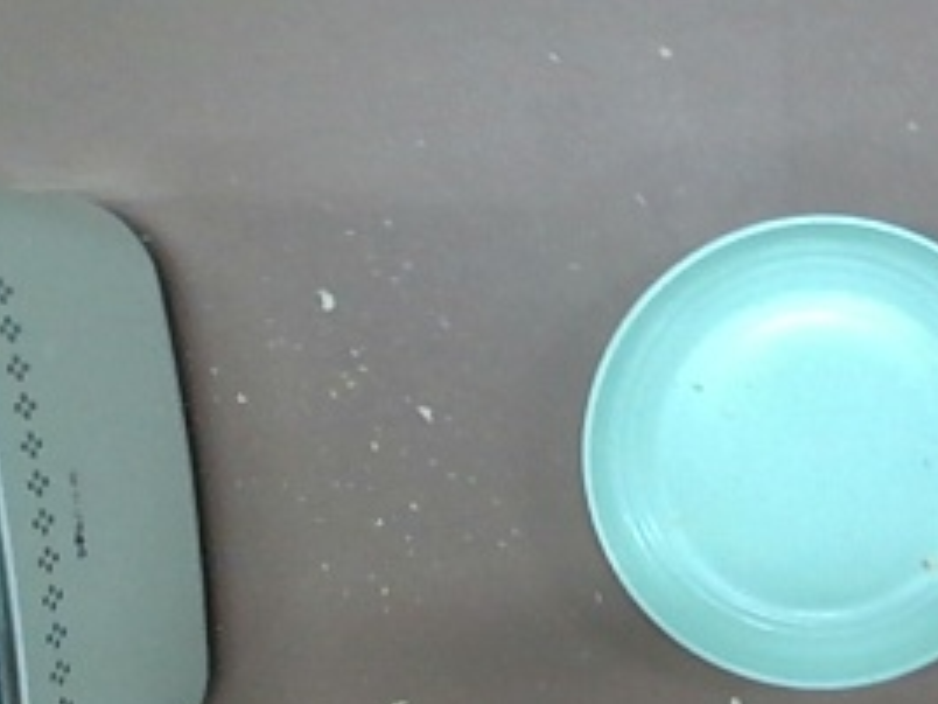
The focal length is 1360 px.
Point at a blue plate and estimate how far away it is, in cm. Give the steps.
Position in the image: (824, 415)
Edge pixels: (820, 218), (820, 688)
Span in the image = 688 − 218 = 470 px
True span ≈ 19.9 cm
Depth = focal length × true span / span in the image = 1360 × 19.9 / 470 = 57.6 cm
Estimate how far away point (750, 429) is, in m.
0.584
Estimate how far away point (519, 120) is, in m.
0.581
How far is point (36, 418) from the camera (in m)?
0.461
